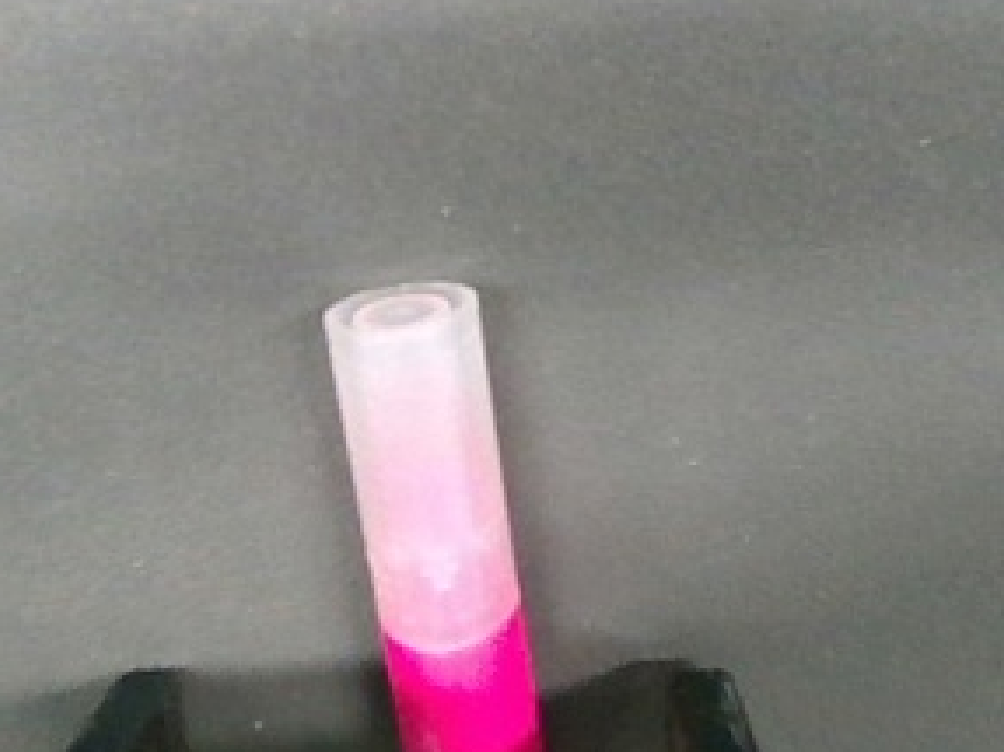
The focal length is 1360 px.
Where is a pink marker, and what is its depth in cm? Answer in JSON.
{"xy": [404, 341], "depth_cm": 13.2}
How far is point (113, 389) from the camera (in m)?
0.140
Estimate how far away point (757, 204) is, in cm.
13.8
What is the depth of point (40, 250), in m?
0.135
